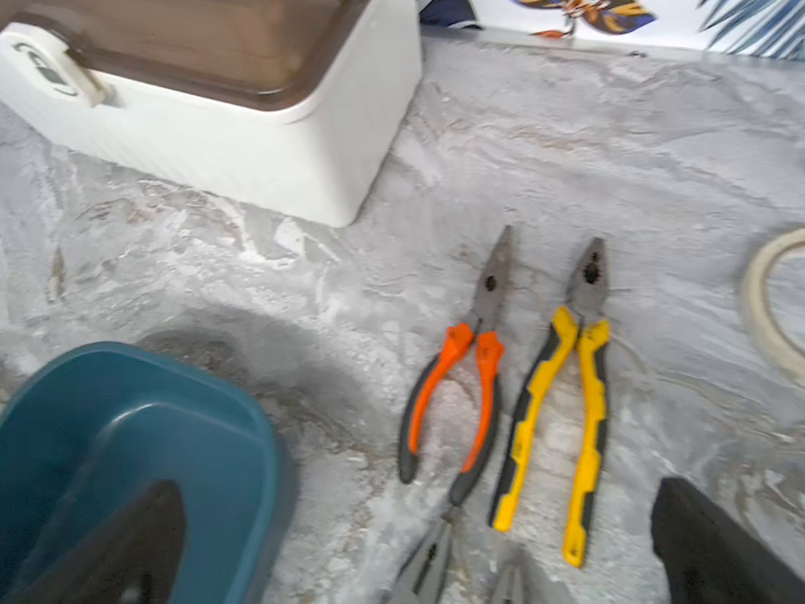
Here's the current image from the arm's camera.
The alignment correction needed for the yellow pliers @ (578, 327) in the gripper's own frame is 9.4 centimetres right and 9.6 centimetres down.
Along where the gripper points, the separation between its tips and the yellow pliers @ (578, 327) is 18.4 centimetres.
